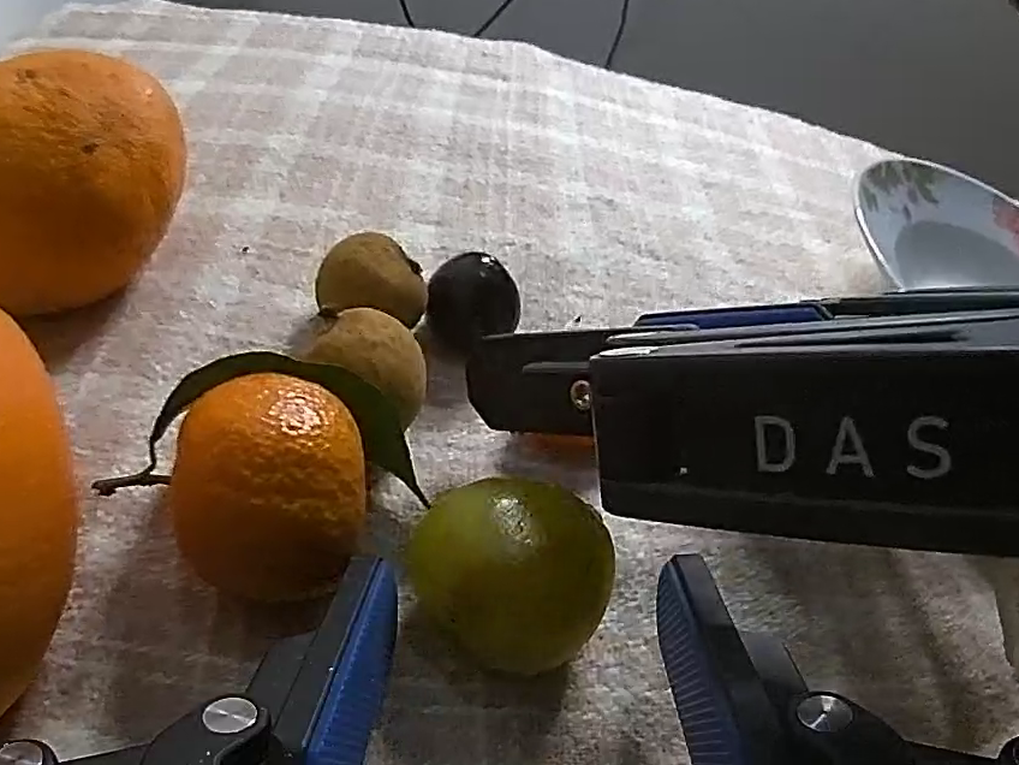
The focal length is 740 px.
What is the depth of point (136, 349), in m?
0.153
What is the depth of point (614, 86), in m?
0.322
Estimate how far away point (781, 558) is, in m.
0.151
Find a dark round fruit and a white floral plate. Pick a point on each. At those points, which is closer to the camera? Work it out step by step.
Dark round fruit: at (471, 292), depth ≈ 17.2 cm
White floral plate: at (939, 226), depth ≈ 26.1 cm
Depths: 17.2 < 26.1
Closer: dark round fruit
